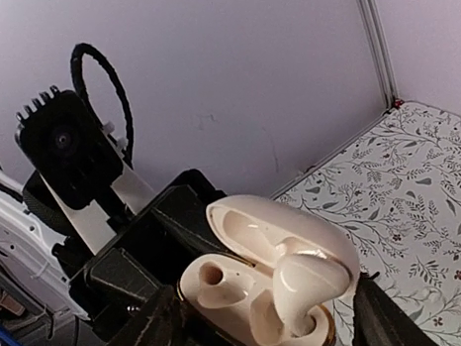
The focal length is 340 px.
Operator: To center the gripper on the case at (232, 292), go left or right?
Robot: left
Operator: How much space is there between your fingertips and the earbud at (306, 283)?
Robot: 2.8cm
